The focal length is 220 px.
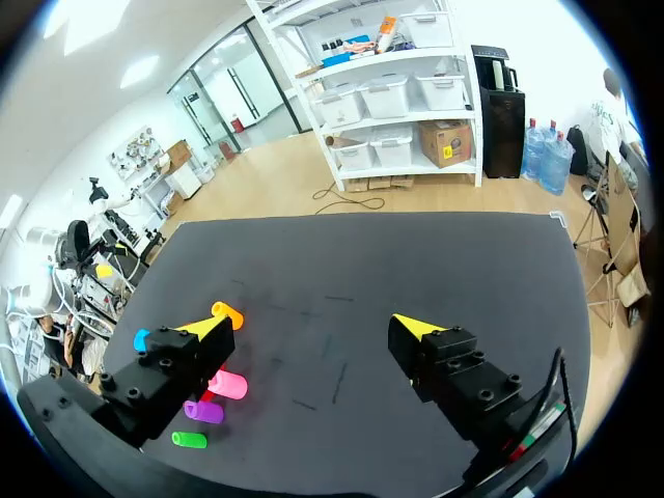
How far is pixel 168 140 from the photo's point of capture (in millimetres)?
3274

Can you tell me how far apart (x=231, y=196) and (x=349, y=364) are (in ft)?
8.939

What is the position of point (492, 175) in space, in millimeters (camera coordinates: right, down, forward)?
(1248, -480, 1163)

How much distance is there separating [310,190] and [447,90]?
141.7cm

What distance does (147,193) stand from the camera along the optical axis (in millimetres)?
3094

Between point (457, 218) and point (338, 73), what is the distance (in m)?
1.630

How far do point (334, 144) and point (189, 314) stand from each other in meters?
1.387

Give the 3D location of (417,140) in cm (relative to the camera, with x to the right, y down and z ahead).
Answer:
(72.8, -75.3, 138.2)

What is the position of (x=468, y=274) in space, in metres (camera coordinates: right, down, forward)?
(0.211, 0.045, 0.256)

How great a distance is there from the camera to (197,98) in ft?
9.724

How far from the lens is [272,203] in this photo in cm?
207.0

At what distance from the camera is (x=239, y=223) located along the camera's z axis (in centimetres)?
57.9

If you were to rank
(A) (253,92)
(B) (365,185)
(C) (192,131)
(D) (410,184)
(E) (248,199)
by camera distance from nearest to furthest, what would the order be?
(D) (410,184)
(B) (365,185)
(E) (248,199)
(A) (253,92)
(C) (192,131)

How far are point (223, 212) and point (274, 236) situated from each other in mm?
2201

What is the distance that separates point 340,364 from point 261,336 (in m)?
0.138

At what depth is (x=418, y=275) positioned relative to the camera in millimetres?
291

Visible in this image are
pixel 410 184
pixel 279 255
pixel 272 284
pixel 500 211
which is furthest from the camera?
pixel 410 184

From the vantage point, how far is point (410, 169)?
4.380 feet

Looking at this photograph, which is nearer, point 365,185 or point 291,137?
point 365,185

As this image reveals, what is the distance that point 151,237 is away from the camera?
253.6 cm

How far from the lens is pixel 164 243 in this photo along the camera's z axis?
8.582 ft

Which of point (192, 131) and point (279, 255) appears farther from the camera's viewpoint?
point (192, 131)
